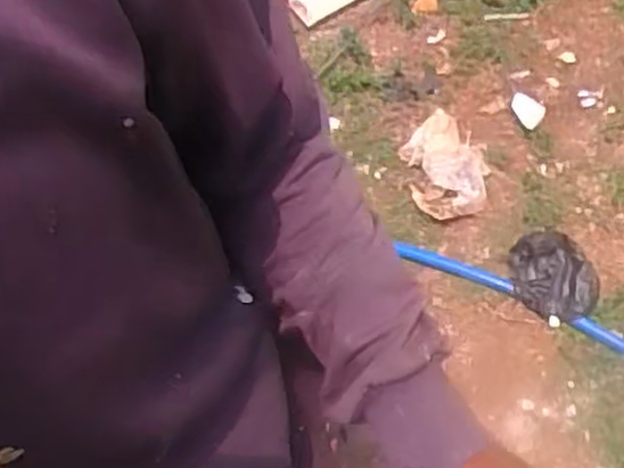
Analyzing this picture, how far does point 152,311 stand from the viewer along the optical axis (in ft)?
1.000

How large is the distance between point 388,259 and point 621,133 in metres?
1.388

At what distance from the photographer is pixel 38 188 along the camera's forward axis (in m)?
0.239

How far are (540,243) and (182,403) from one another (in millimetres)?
1249

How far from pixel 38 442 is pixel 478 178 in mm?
1401

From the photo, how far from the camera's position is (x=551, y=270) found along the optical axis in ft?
4.893

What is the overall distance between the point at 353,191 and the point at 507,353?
3.642 feet

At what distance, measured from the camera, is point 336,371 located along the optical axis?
17.94 inches

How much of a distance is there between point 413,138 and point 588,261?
44.3cm

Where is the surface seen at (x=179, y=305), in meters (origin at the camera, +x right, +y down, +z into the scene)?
(-0.053, 0.029, 0.330)

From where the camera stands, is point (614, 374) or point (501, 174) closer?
point (614, 374)

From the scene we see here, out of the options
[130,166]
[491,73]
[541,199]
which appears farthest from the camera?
[491,73]

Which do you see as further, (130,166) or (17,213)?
(130,166)

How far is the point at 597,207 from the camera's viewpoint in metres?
1.594

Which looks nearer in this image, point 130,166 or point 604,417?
point 130,166

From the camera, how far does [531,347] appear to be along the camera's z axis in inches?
58.29

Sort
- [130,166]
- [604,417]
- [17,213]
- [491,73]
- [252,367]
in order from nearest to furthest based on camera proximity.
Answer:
1. [17,213]
2. [130,166]
3. [252,367]
4. [604,417]
5. [491,73]

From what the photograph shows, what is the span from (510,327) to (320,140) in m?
1.133

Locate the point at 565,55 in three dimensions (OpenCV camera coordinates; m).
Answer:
(0.556, -0.390, 1.762)

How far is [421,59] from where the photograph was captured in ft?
6.012

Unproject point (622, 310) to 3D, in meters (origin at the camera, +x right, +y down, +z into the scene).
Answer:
(0.598, 0.145, 1.490)

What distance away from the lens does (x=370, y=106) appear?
69.71 inches

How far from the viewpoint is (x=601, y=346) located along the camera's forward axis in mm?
1458
